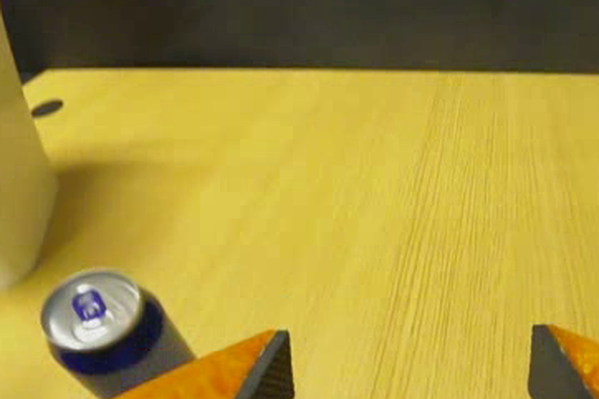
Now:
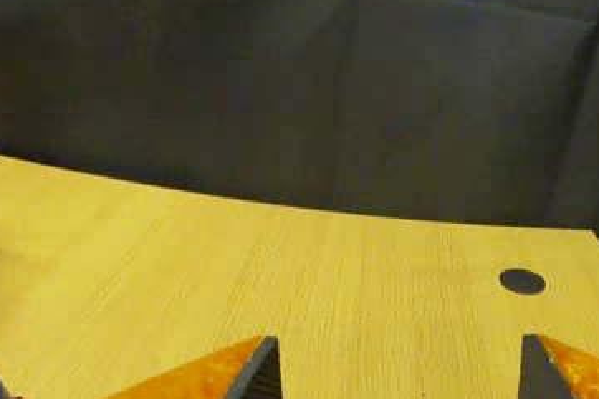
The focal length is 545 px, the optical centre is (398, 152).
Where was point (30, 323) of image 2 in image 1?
[191, 234]
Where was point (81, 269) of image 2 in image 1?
[247, 159]
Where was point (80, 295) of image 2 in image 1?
[250, 186]
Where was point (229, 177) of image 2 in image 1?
[394, 51]
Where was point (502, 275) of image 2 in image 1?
out of view
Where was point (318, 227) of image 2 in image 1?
[502, 93]
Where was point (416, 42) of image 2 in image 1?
out of view
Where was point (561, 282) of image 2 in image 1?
out of view
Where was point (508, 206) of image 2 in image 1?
out of view
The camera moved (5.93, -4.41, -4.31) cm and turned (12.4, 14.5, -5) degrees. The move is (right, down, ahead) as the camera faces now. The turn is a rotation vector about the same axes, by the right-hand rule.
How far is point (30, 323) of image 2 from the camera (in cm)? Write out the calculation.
In image 1: (191, 234)
Lens distortion: too large to triangulate
Depth ≈ 36.9 cm
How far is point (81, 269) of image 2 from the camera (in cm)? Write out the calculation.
In image 1: (247, 159)
Lens distortion: too large to triangulate
Depth ≈ 47.0 cm
